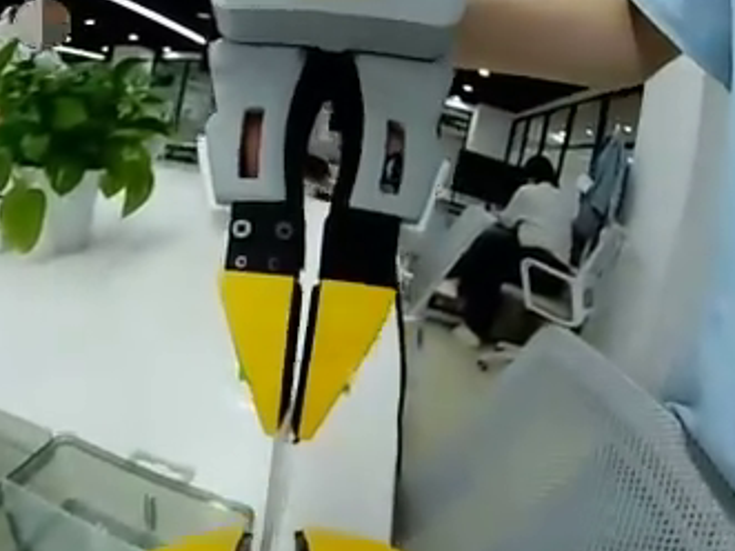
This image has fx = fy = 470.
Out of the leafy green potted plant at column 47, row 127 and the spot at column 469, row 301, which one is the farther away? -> I think the spot at column 469, row 301.
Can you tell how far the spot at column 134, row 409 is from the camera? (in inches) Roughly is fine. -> Roughly 12 inches.
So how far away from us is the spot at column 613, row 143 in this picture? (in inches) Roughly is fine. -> Estimated at 101 inches.
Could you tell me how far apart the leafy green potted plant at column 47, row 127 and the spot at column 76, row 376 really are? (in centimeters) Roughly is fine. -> Best guess: 36 centimeters.
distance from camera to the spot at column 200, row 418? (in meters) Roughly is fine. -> Its depth is about 0.32 meters.
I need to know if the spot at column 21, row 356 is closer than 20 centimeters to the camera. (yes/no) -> No
